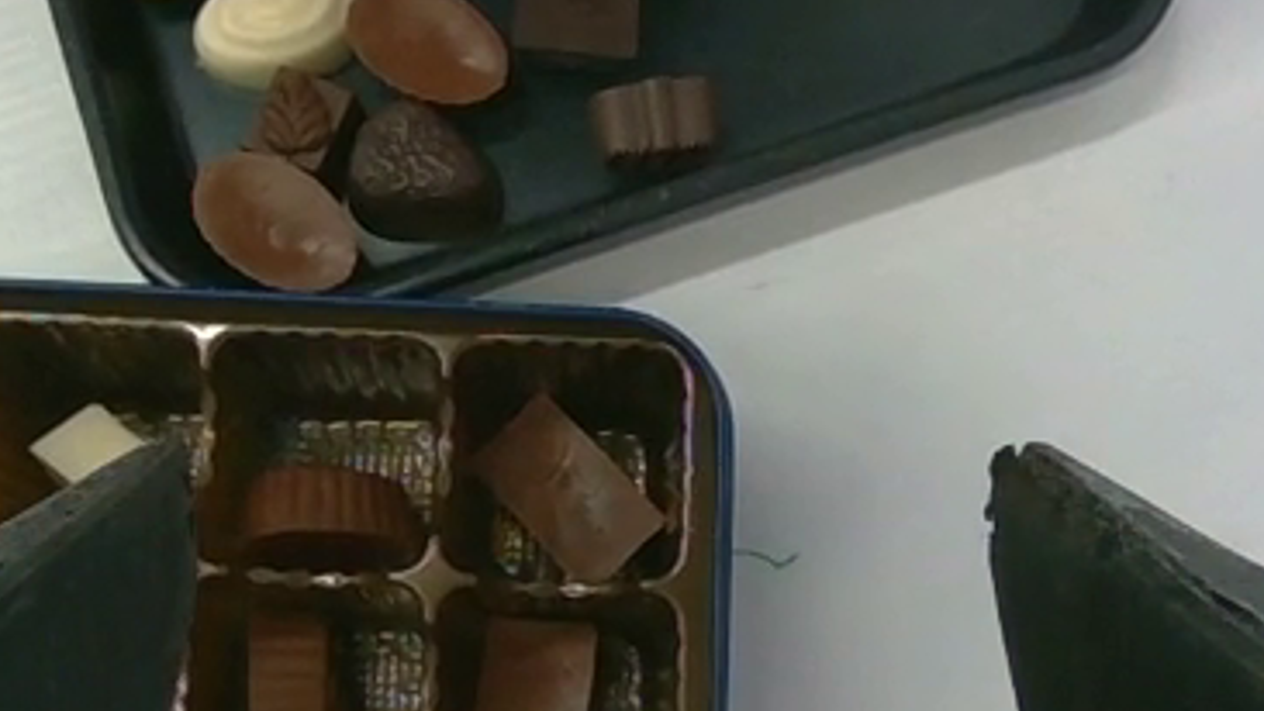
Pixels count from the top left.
Q1. Set the gripper width for the chocolate at (x=423, y=188): how wide is it?
A1. 2.9 cm.

Q2. How far is it from the dark tray at (x=882, y=39) over to the chocolate at (x=423, y=188)?
A2. 11.2 cm.

